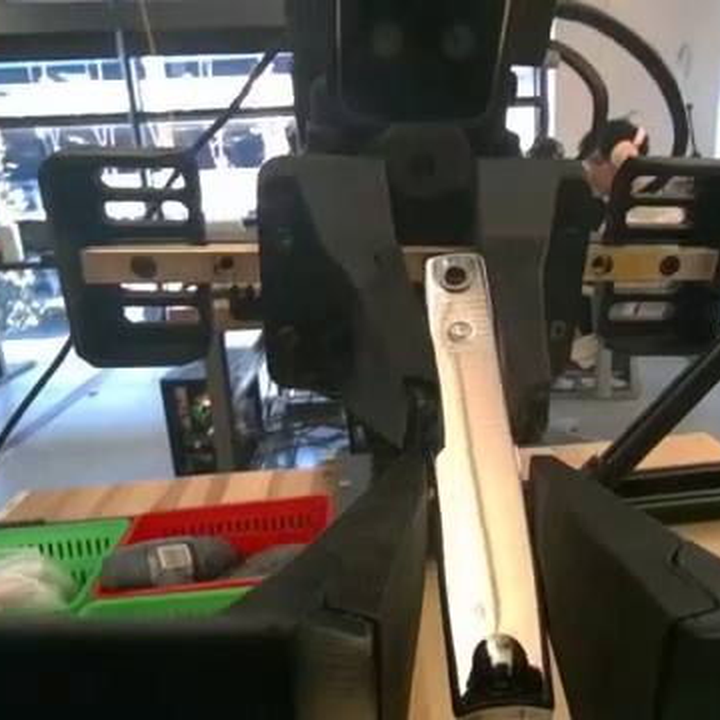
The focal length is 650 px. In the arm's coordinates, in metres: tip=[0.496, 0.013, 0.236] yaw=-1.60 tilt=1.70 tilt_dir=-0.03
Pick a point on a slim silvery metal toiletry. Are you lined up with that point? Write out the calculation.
Slim silvery metal toiletry: at (477, 461)
Spot straight below the gripper: (485, 478)
Gap right in the image ≈ -0.002 m
Gap up in the image ≈ -0.009 m (measured parallel to the ground, though from here the point appears above the landing spot)
Image right, in the arm's axes = (cos(yaw), sin(yaw)) = (cos(-1.60), sin(-1.60)) = (-0.029, -1.000)
Image up, in the arm's axes = (-sin(yaw), cos(yaw)) = (1.000, -0.029)
Move = gap right * image right + gap up * image up = -0.002 * (-0.029, -1.000) + (-0.009) * (1.000, -0.029) = (-0.009, 0.002) m
Goal = tip + move = (0.496, 0.013) + (-0.009, 0.002) = (0.487, 0.015) m
Distance to move = sqrt((-0.009)^2 + 0.002^2) = 0.009 m
Lined up (within 0.02 m)? 0.009 < 0.02, so yes
